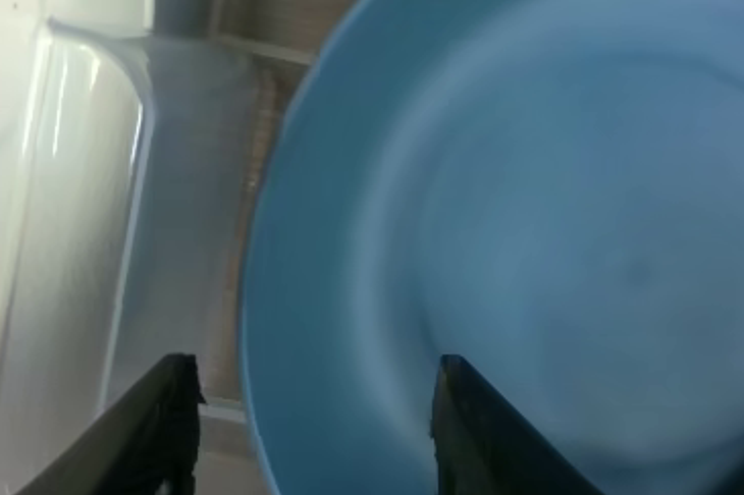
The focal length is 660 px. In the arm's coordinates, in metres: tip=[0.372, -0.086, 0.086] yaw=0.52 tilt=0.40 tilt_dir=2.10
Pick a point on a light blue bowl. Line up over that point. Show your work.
Light blue bowl: pixel (616, 192)
Spot straight below the gripper: (319, 275)
Error right in the image ≈ 0.081 m
Error up in the image ≈ 0.019 m
Image right, in the arm's axes = (cos(yaw), sin(yaw)) = (cos(0.52), sin(0.52)) = (0.868, 0.497)
Image up, in the arm's axes = (-sin(yaw), cos(yaw)) = (-0.497, 0.868)
Move = error right · image right + error up · image up = 0.081 · (0.868, 0.497) + 0.019 · (-0.497, 0.868) = (0.061, 0.057) m
New position = tip + move = (0.372, -0.086) + (0.061, 0.057) = (0.433, -0.029) m
Length of the move = √(0.061² + 0.057²) = 0.083 m
Lined up before the move (within 0.02 m)? 0.083 ≥ 0.02, so no
